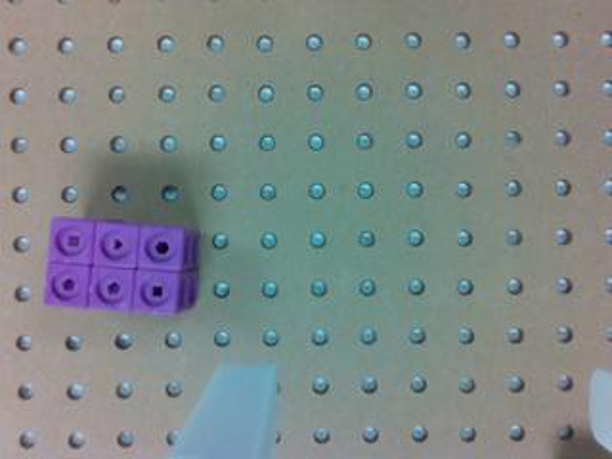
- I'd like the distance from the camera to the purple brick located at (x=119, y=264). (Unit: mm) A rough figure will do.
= 269
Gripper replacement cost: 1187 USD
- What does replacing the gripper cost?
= Replacing the gripper costs 1187 USD.
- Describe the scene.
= A block of joined purple cubes, with small shaped holes in their faces, sits on the left over a tan board covered in a regular grid of round holes or pegs. Pale gripper fingertips reach in from the bottom and the lower right edge.
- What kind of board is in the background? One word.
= Pegboard
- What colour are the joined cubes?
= Bright purple
